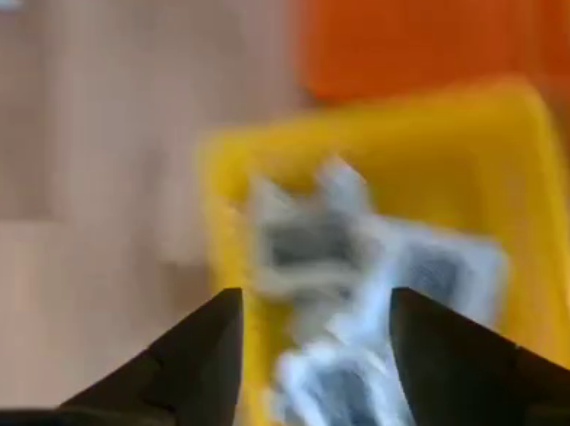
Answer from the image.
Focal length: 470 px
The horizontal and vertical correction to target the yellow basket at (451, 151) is 5.4 centimetres to the right and 2.0 centimetres up.
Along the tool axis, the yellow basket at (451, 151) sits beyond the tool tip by 7.7 centimetres.
